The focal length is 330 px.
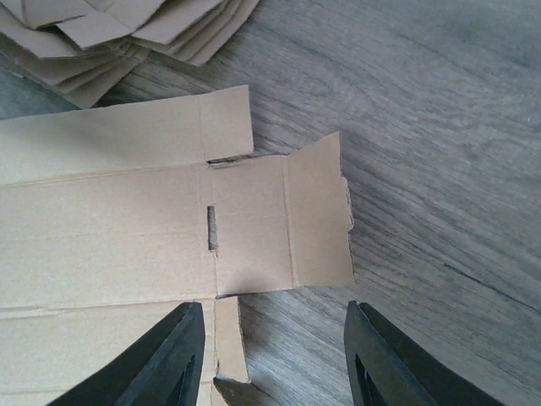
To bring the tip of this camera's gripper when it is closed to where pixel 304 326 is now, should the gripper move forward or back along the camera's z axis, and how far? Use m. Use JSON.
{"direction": "forward", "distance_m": 0.111}

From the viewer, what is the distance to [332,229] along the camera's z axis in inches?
7.70

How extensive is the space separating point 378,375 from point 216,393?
0.531 feet

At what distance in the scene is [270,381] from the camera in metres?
0.200

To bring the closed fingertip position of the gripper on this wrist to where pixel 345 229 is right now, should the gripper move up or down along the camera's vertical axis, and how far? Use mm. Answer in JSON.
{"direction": "up", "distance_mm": 20}

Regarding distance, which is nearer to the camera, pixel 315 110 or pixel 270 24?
pixel 315 110

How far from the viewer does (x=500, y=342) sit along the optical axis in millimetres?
192

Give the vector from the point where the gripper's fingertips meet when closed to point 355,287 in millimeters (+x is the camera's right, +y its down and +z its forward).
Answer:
(53, 19, 113)

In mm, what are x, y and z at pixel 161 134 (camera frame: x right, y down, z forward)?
(-81, -52, 248)

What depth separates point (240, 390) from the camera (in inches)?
7.91

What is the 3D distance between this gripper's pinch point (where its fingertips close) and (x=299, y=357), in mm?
124

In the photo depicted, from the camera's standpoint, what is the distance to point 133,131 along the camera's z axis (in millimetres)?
251

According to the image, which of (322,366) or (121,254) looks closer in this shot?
(322,366)

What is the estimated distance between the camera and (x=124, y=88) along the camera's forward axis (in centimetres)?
26.2

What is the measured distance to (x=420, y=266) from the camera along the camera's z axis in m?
0.207

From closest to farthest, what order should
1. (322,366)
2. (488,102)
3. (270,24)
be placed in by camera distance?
(322,366)
(488,102)
(270,24)

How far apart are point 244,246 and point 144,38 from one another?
16.2 centimetres

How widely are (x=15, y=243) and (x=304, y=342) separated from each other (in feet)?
0.717

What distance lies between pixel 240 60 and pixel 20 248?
215 millimetres

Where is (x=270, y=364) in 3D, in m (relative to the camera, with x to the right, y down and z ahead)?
(0.001, 0.100, 0.203)

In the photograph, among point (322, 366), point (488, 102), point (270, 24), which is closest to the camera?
point (322, 366)

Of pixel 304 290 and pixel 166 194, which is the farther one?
pixel 166 194

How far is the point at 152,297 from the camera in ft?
0.720

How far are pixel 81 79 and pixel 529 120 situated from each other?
316 millimetres

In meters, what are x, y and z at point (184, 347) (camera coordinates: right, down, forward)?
(-0.020, 0.034, 0.077)

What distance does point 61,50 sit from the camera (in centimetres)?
22.5

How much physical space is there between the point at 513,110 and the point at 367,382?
23.2 centimetres
